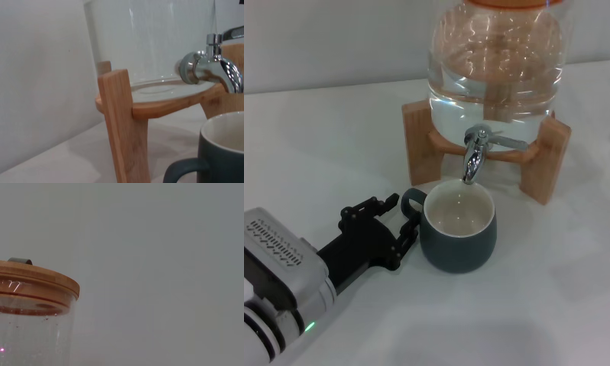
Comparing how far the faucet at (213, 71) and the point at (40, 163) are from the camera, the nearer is the faucet at (213, 71).
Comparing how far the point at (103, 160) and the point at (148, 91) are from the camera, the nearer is the point at (148, 91).
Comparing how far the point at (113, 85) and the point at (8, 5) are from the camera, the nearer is the point at (113, 85).
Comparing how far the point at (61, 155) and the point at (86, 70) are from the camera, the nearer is the point at (61, 155).
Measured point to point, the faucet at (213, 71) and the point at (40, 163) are 11.4 inches apart.
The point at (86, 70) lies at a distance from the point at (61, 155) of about 6.6 inches.
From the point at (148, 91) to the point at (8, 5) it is 9.9 inches.
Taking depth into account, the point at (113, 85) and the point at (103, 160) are 6.7 inches apart.
